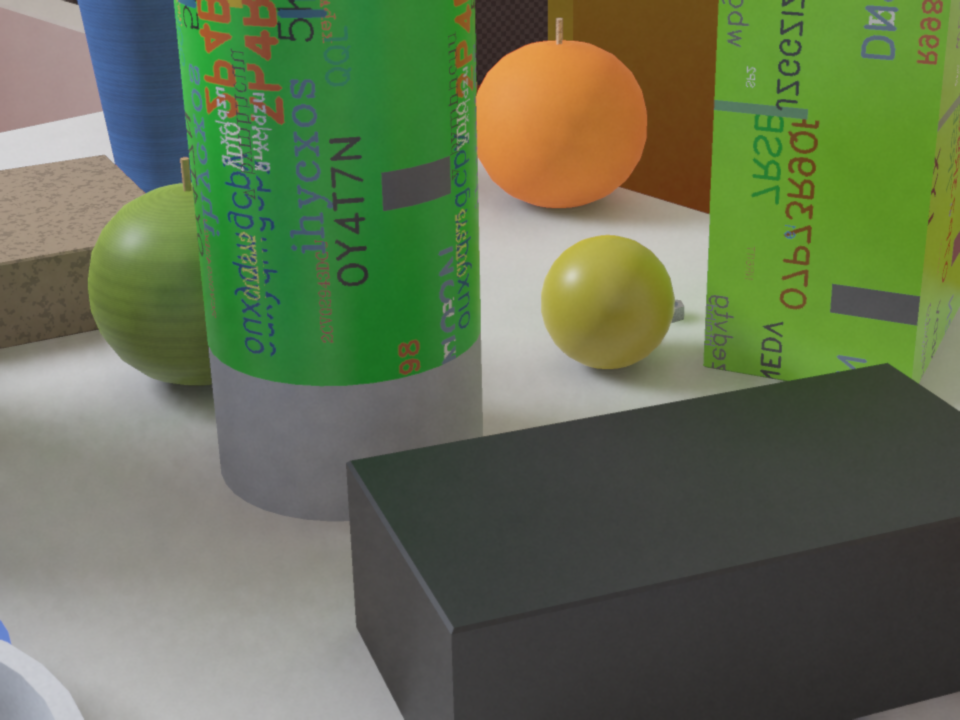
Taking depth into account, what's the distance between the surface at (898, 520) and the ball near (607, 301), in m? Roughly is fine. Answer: 0.17 m
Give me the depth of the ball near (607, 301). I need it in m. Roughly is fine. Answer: 0.48 m
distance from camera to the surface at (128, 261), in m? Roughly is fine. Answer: 0.47 m
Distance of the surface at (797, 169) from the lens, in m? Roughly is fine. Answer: 0.46 m
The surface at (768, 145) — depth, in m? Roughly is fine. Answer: 0.46 m
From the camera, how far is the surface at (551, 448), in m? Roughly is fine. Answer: 0.35 m
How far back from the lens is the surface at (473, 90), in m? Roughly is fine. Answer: 0.40 m
